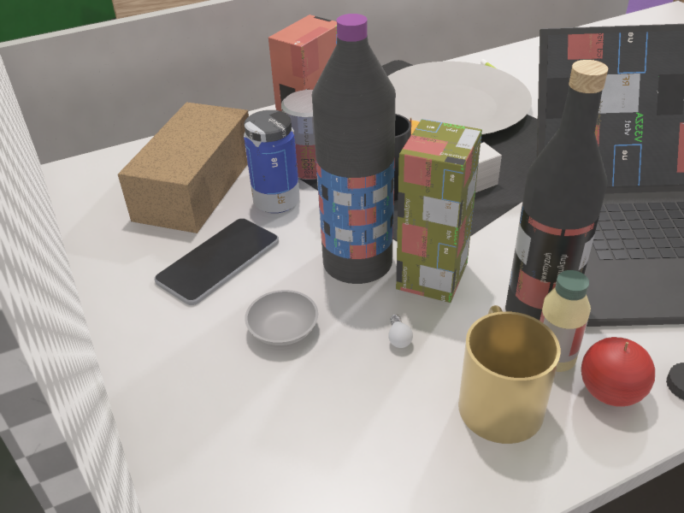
[INFO] the bulb seen at column 399, row 333 range from camera (mm): 761
[INFO] camera depth of the mug seen at column 508, row 355 (mm): 718
[INFO] depth excess of pixel column 526, row 65 over the bottle seen at column 561, row 197 (mm): 621
[INFO] pixel column 646, row 142 z-depth (mm): 947
